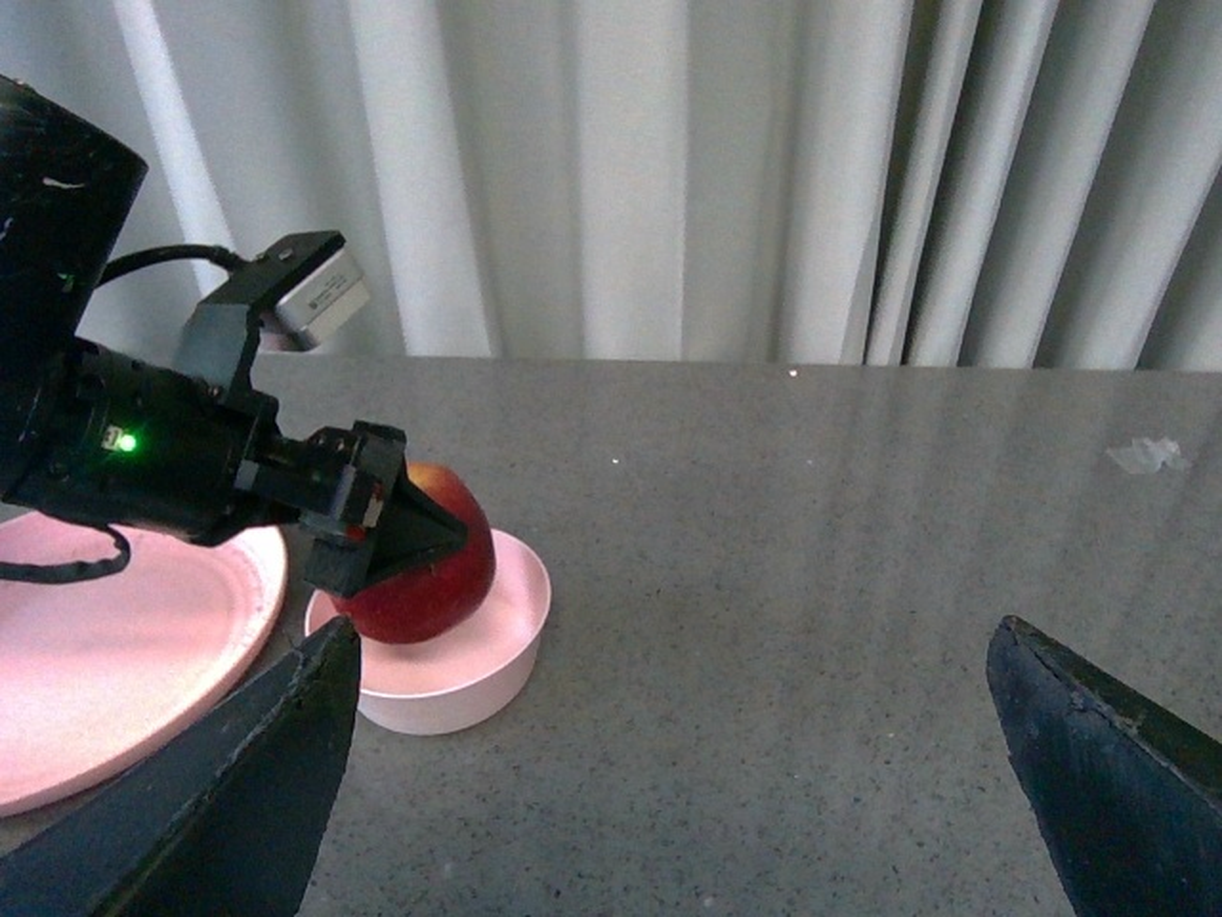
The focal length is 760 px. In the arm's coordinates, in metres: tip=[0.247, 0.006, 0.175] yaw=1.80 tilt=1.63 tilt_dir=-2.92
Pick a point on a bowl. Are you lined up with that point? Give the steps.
Bowl: pixel (451, 692)
Spot straight below the gripper: below the picture
Error right in the picture: about -0.087 m
Error up in the picture: about 0.185 m
Picture right, in the arm's axes = (cos(yaw), sin(yaw)) = (cos(1.80), sin(1.80)) = (-0.227, 0.974)
Picture up, in the arm's axes = (-sin(yaw), cos(yaw)) = (-0.974, -0.227)
Move = error right * picture right + error up * picture up = -0.087 * (-0.227, 0.974) + 0.185 * (-0.974, -0.227) = (-0.160, -0.127) m
Target = tip + move = (0.247, 0.006) + (-0.160, -0.127) = (0.087, -0.121) m
Length of the move = sqrt((-0.160)^2 + (-0.127)^2) = 0.204 m
Lined up (within 0.02 m)? 0.204 >= 0.02, so no
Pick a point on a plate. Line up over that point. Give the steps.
Plate: pixel (117, 660)
Spot straight below the gripper: below the picture
Error right in the picture: about -0.280 m
Error up in the picture: about 0.236 m
Picture right, in the arm's axes = (cos(yaw), sin(yaw)) = (cos(1.80), sin(1.80)) = (-0.227, 0.974)
Picture up, in the arm's axes = (-sin(yaw), cos(yaw)) = (-0.974, -0.227)
Move = error right * picture right + error up * picture up = -0.280 * (-0.227, 0.974) + 0.236 * (-0.974, -0.227) = (-0.166, -0.326) m
Target = tip + move = (0.247, 0.006) + (-0.166, -0.326) = (0.081, -0.320) m
Length of the move = sqrt((-0.166)^2 + (-0.326)^2) = 0.366 m
Lined up before the move (within 0.02 m)? 0.366 >= 0.02, so no
